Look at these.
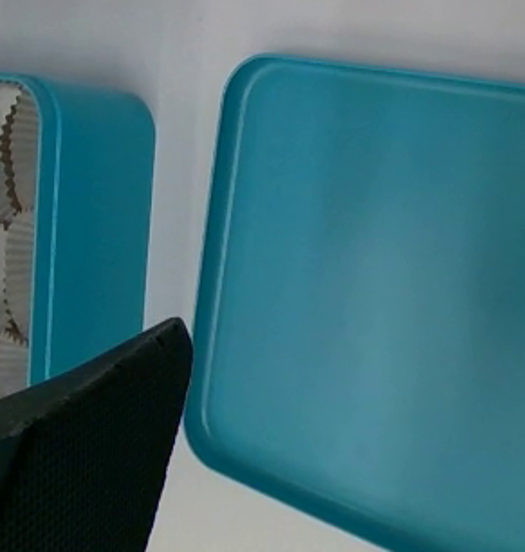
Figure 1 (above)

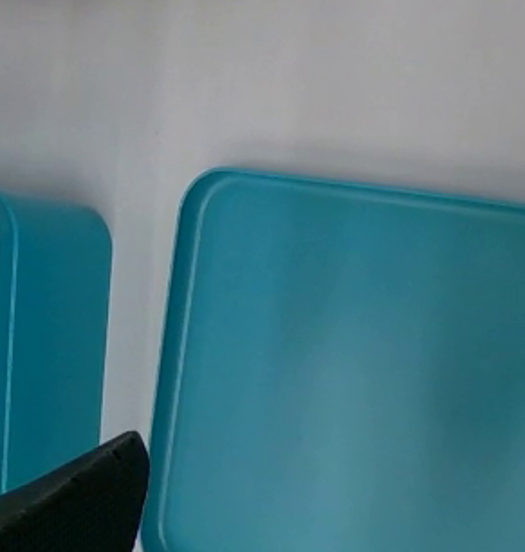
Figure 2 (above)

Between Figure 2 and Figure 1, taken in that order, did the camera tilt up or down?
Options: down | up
down
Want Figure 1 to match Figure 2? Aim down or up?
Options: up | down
up
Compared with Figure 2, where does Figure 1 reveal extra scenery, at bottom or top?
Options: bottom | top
bottom
